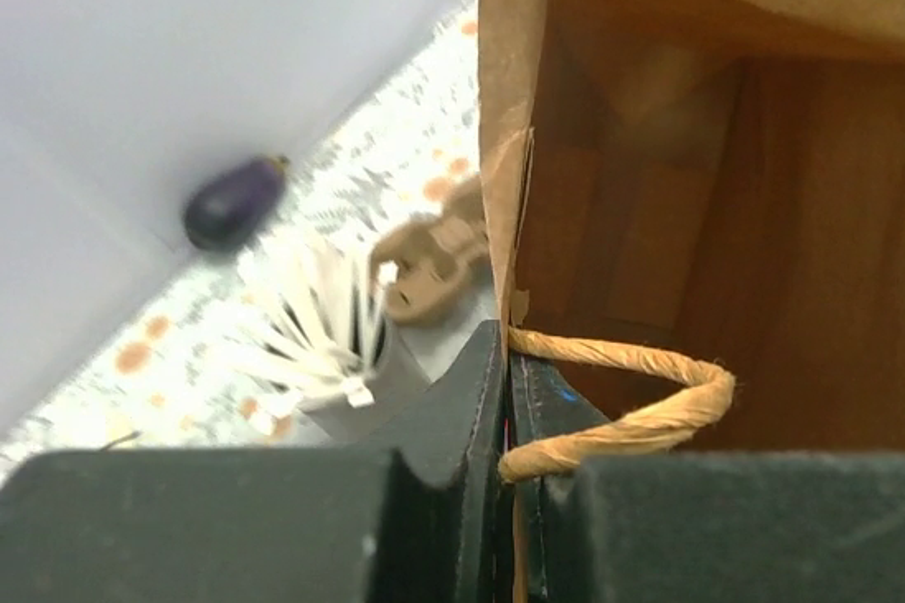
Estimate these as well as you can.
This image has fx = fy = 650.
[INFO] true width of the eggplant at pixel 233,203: 6.9 cm.
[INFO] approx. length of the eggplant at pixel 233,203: 14.5 cm.
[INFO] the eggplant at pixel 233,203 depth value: 72.5 cm.
